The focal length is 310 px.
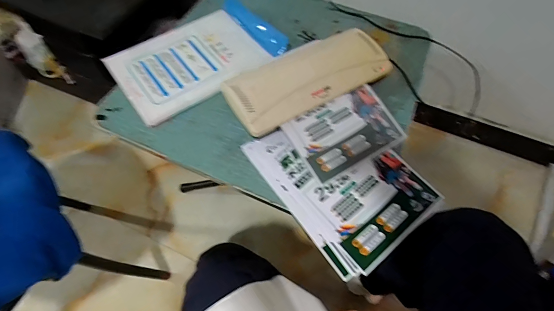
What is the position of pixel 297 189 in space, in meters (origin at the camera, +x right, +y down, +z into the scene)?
(0.036, 0.060, 0.543)

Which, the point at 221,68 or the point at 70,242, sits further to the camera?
the point at 221,68

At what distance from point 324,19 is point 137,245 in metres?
0.844

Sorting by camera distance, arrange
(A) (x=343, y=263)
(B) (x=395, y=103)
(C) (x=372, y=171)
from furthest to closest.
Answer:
(B) (x=395, y=103) → (C) (x=372, y=171) → (A) (x=343, y=263)

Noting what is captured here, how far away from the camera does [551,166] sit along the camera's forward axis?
42.50 inches

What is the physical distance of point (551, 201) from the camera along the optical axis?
109.1 cm

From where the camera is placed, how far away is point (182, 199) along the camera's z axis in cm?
100.0

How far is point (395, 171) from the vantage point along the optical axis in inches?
22.38

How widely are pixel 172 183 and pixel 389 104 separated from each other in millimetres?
719

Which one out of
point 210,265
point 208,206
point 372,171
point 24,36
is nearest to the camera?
point 210,265

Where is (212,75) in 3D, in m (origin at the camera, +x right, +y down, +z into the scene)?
(-0.143, -0.177, 0.678)

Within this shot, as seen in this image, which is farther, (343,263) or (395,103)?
(395,103)

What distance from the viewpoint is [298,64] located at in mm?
614

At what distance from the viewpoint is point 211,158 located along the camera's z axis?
0.573 metres

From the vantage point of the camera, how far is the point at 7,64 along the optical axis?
3.851 feet

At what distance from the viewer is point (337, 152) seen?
22.80 inches

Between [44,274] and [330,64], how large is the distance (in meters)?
0.619

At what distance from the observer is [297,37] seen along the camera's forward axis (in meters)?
0.765

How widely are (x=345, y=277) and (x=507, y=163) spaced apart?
38.04 inches

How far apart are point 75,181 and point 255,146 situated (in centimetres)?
76.2

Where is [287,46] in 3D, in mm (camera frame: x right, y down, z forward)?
(25, -255, 715)

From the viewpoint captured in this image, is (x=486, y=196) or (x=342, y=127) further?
(x=486, y=196)

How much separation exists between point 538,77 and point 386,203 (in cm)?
49.3
